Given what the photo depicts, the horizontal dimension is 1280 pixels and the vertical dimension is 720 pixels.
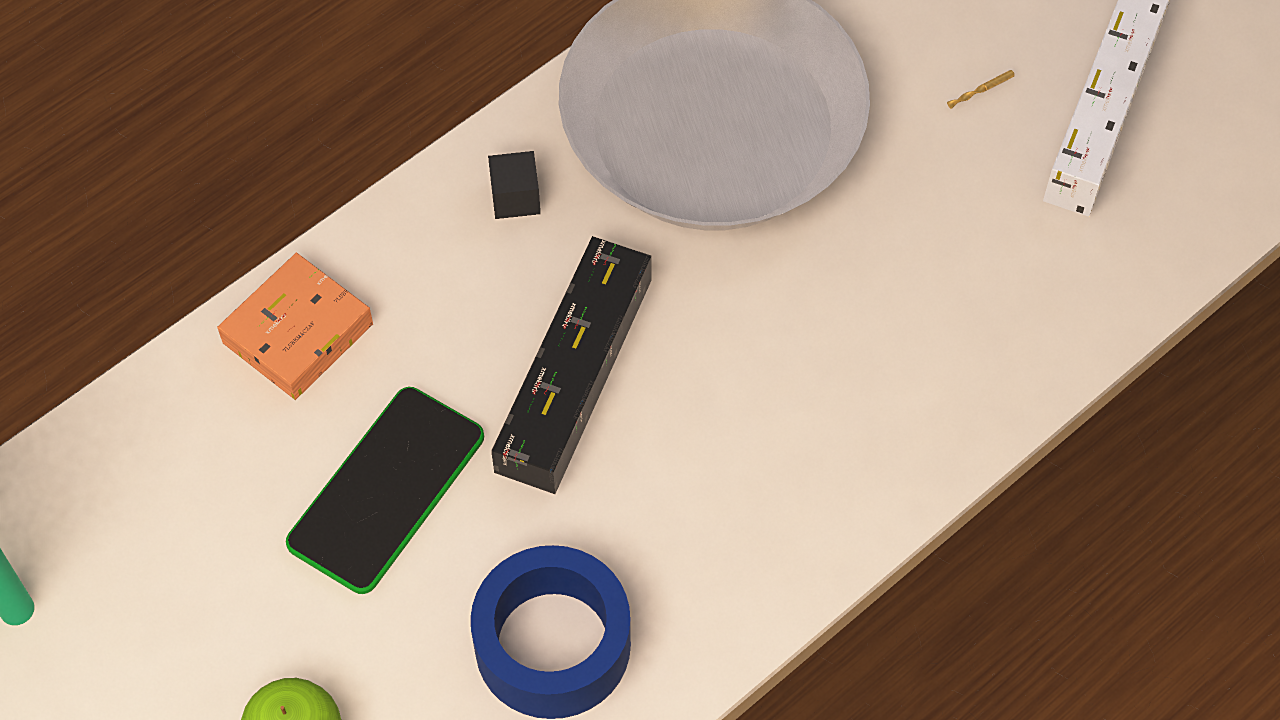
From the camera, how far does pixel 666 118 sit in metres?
1.764

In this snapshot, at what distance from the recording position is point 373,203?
1731mm

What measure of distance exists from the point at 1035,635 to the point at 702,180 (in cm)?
89.4

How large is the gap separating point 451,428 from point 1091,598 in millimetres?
1048

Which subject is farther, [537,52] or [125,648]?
[537,52]

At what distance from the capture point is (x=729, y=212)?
1.721 metres

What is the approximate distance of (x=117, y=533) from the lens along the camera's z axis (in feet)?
5.238

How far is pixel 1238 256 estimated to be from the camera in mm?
1706

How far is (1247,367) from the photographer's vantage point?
2576 millimetres

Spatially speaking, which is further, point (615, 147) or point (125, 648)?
point (615, 147)

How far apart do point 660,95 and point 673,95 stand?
0.010 metres

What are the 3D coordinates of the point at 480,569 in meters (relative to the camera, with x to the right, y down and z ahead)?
(-0.113, 0.148, 1.583)

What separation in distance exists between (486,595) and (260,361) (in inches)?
10.28

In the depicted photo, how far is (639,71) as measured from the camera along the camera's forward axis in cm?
178.5

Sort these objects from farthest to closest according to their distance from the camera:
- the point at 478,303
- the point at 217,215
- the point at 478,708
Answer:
the point at 217,215 → the point at 478,303 → the point at 478,708

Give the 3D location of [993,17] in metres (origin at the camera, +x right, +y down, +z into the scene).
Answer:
(0.287, -0.278, 1.816)

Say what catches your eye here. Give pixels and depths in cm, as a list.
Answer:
- cube (514, 184): 169.7 cm

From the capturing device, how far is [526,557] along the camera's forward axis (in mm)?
1535
